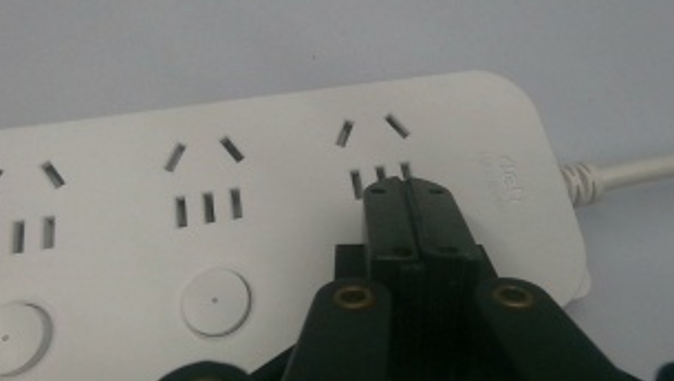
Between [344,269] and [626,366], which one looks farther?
[626,366]

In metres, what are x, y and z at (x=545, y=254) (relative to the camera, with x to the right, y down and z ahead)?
(0.049, 0.015, 0.111)

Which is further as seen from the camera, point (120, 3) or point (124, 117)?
point (120, 3)

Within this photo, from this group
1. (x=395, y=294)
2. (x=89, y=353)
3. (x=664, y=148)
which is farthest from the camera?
(x=664, y=148)

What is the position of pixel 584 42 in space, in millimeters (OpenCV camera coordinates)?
(92, -55, 174)

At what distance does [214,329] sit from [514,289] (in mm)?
62

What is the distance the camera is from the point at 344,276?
3.23 inches

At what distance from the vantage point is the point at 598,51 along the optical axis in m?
0.173

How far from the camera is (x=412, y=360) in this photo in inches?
2.96

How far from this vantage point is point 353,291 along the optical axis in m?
0.072

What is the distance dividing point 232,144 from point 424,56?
3.30 inches

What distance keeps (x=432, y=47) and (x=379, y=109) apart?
6.0 cm

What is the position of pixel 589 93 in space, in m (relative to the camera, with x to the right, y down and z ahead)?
(0.089, -0.034, 0.166)

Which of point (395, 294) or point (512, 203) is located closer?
point (395, 294)

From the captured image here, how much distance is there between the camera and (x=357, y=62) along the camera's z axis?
166 mm

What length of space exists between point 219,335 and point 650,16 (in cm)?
19.3

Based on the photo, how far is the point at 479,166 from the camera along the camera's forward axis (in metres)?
0.119

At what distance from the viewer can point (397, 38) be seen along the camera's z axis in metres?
0.170

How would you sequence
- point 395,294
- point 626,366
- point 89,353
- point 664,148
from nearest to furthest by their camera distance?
point 395,294
point 89,353
point 626,366
point 664,148

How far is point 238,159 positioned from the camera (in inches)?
4.59

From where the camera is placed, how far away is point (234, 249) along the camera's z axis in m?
0.109

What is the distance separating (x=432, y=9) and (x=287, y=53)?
5.7cm

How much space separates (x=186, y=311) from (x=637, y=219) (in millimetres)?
138
